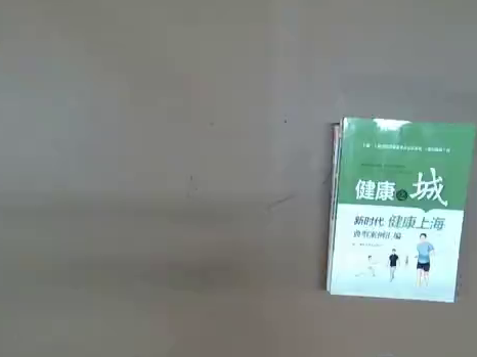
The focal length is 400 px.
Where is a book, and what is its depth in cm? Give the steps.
Position in the image: (400, 172)
Edges: (394, 297), (404, 121)
Span in the image = √((404 - 394)² + (297 - 121)²) = 176 px
True span ≈ 23.9 cm
Depth = focal length · true span / span in the image = 400 · 23.9 / 176 = 54.3 cm
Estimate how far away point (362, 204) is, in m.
0.531
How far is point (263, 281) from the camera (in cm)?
58.7
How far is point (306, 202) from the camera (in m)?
0.571
